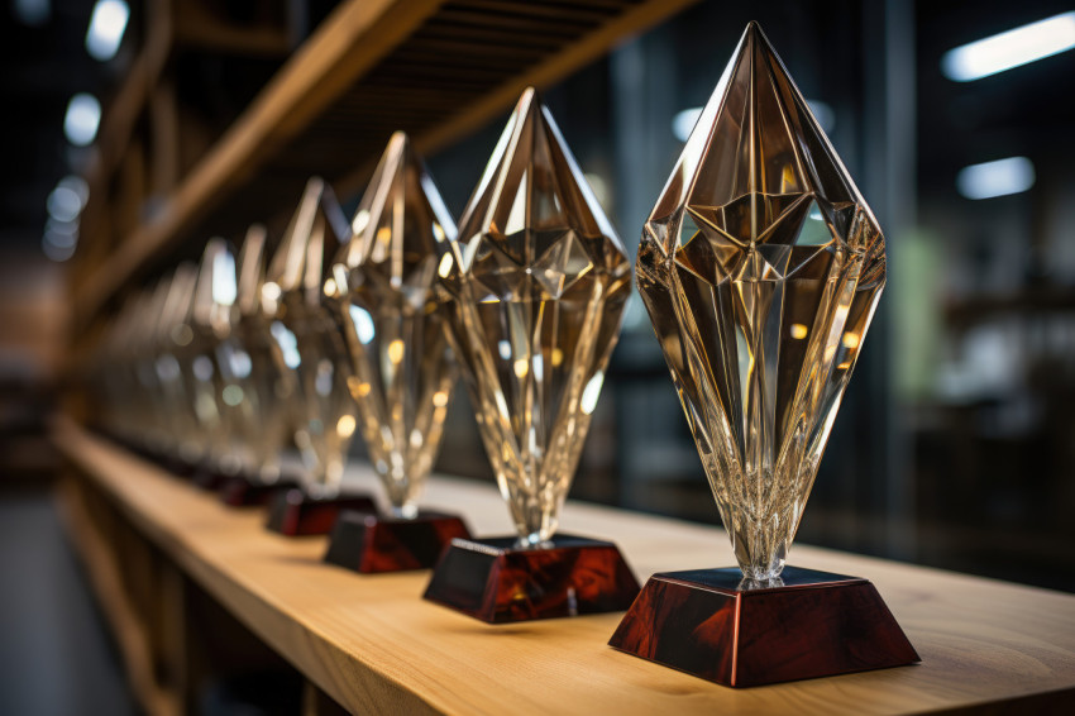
Work out how far the crystal trophy at pixel x=761, y=377 is from the camera's viewpoint. Measure in centimetres. Roughly is fine. Just the number.

75

Find the distance between the dark red marble base at pixel x=763, y=628 and the camera. Measure in centimetres. Roughly is fine. Just the number.

72

